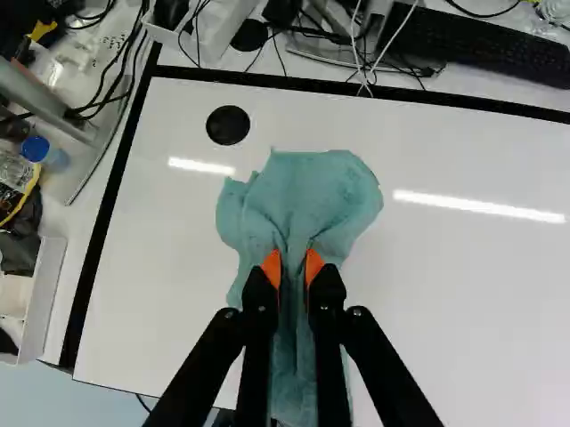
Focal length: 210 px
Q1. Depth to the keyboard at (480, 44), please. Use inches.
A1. 16.8 in

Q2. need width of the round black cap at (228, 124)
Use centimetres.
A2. 8.9 cm

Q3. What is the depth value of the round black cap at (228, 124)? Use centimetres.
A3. 42.4 cm

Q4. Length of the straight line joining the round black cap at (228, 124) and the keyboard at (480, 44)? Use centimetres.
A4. 55.3 cm

